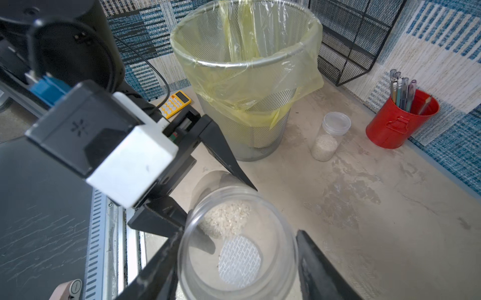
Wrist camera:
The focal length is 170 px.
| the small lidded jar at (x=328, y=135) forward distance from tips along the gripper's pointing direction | 30cm |
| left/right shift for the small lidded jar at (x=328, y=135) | right 20cm |
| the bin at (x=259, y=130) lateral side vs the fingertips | right |
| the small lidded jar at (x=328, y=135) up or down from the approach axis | down |
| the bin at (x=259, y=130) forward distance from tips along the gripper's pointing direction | 28cm |
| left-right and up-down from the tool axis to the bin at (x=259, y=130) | right 4cm; down 4cm |
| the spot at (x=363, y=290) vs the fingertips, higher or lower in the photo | lower |
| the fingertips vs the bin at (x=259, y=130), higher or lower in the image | lower |
